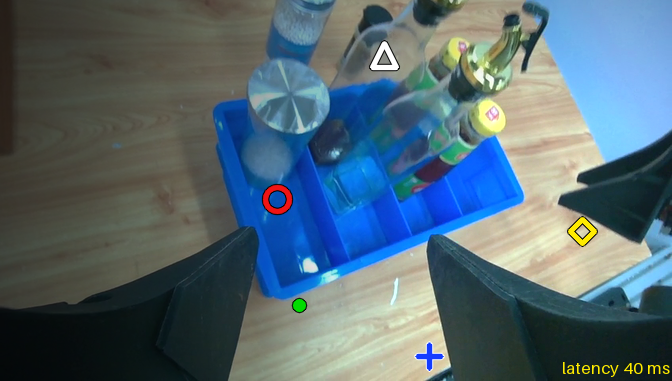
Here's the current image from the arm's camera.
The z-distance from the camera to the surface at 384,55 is 27.5 cm.
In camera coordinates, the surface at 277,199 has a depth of 41.1 cm.
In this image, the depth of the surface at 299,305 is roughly 38.6 cm.
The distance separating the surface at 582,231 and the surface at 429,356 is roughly 38.1 cm.
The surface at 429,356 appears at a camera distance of 42.2 cm.
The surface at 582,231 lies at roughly 59.1 cm from the camera.
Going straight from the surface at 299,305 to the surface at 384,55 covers 27.5 cm.
